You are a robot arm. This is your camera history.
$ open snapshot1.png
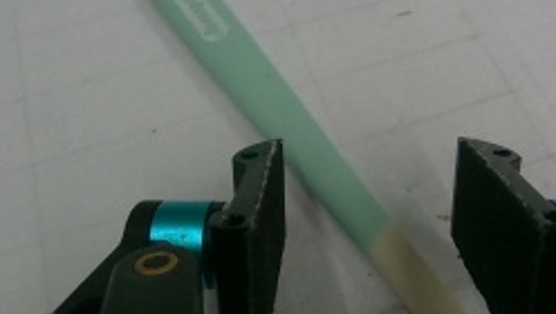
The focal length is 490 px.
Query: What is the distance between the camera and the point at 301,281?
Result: The depth is 10.6 centimeters.
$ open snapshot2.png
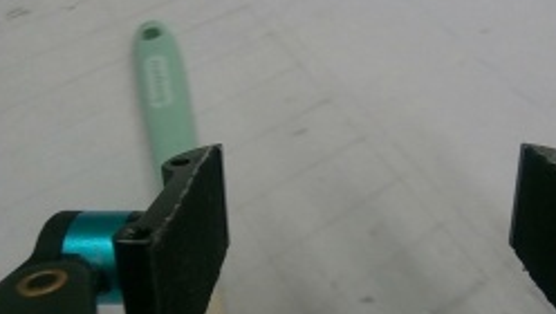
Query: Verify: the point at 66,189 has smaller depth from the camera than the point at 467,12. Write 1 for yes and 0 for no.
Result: 1
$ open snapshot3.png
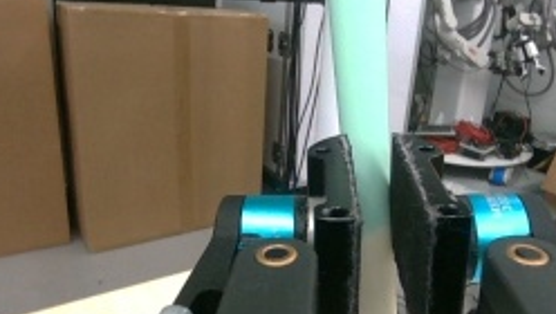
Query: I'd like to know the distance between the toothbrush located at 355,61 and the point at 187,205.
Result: Around 207.0 centimeters, point to point.
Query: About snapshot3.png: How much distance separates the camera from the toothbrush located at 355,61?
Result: Looks like 10.4 centimeters.
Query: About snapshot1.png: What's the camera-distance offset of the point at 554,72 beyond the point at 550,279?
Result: The gap is 6.0 centimeters.
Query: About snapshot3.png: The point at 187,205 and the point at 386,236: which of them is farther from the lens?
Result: It would be the point at 187,205.
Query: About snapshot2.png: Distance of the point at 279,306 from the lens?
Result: Looks like 13.4 centimeters.
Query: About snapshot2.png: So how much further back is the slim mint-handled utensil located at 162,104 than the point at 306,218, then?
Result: The slim mint-handled utensil located at 162,104 is farther by 2.2 centimeters.
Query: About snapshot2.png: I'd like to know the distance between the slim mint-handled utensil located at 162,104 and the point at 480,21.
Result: The distance is about 12.9 centimeters.
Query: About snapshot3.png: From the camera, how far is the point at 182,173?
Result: Close to 206.4 centimeters.
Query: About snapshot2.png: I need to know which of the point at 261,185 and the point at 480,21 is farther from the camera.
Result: The point at 480,21 is further away.
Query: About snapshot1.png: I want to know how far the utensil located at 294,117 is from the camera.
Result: That's 12.1 centimeters.
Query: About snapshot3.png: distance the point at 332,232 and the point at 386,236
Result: Best guess: 3.0 centimeters.
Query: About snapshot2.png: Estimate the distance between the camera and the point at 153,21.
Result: The depth is 19.6 centimeters.
